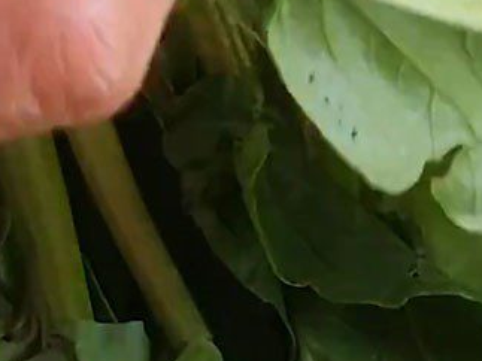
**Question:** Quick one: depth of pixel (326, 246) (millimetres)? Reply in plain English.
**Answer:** The camera sees pixel (326, 246) at a depth of 376 mm.

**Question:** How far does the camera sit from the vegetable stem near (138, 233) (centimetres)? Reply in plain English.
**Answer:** In camera coordinates, the vegetable stem near (138, 233) has a depth of 39.5 cm.

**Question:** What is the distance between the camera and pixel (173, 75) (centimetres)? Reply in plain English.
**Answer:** From where the picture was taken, pixel (173, 75) is about 41.6 cm away.

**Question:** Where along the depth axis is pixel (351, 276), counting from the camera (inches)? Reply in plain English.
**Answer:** The range from the camera to pixel (351, 276) is 14.6 in.

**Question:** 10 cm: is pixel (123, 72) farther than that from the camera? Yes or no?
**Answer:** Yes.

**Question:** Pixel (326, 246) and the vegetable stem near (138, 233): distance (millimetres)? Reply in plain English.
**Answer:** The estimated distance from the vegetable stem near (138, 233) to pixel (326, 246) is 39 mm.

